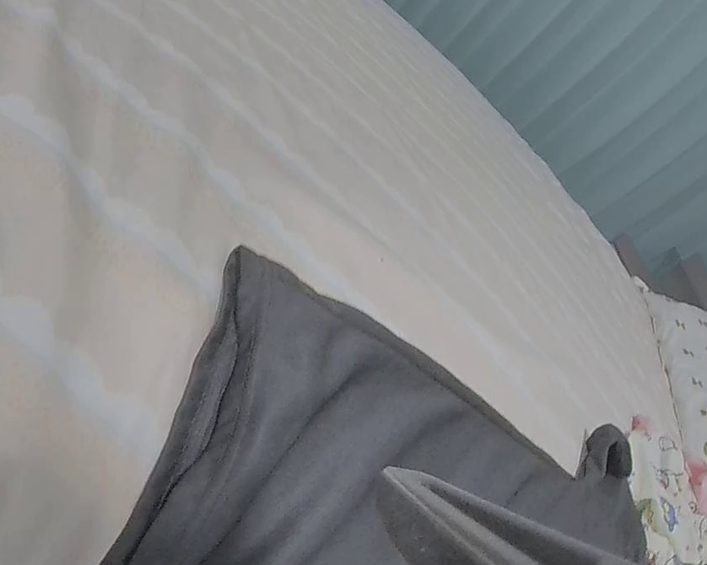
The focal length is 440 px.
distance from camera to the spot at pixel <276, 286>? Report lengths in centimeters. 21.8 centimeters
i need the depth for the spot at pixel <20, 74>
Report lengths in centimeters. 17.4 centimeters
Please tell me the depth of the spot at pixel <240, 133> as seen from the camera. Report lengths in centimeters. 29.0 centimeters
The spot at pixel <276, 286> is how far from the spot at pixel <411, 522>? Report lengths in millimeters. 146 millimeters
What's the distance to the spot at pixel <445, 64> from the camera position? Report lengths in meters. 1.038 meters
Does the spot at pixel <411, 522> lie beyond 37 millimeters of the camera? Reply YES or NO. YES
